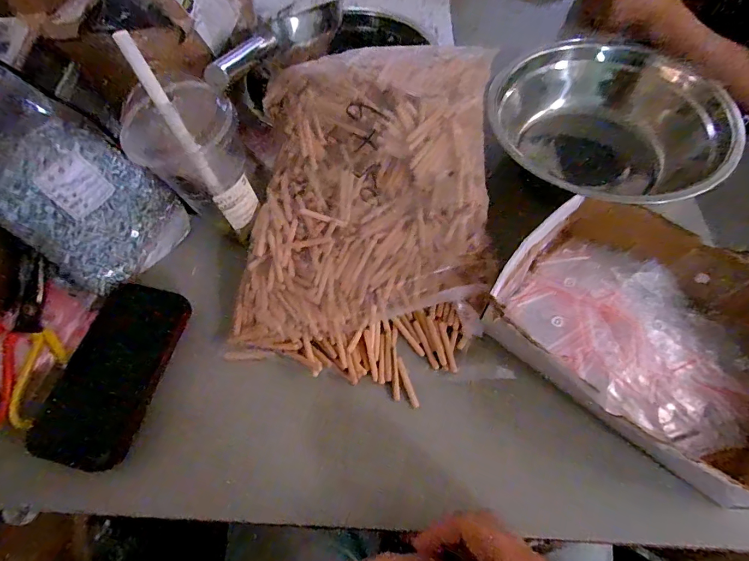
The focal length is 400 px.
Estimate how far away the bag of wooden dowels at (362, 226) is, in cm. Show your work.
Edge pixels: (414, 46), (414, 407)
Real span: about 35.7 cm
Span in the image = 407 - 46 = 361 px
Distance from the camera = focal length * real span / span in the image = 400 * 35.7 / 361 = 39.6 cm
